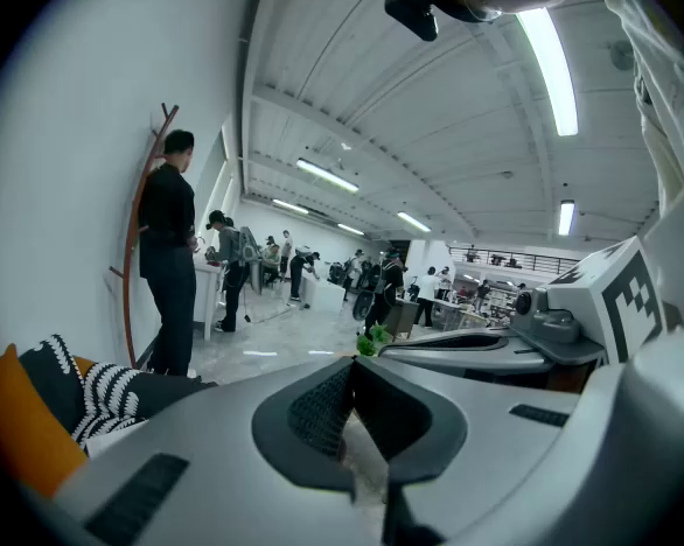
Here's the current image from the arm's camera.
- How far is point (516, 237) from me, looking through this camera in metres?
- 3.1m.
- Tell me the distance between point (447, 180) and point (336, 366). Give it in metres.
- 3.3m.
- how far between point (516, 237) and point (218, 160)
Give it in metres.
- 6.2m.
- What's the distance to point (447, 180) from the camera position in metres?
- 2.4m.
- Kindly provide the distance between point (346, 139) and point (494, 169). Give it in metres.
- 2.1m.
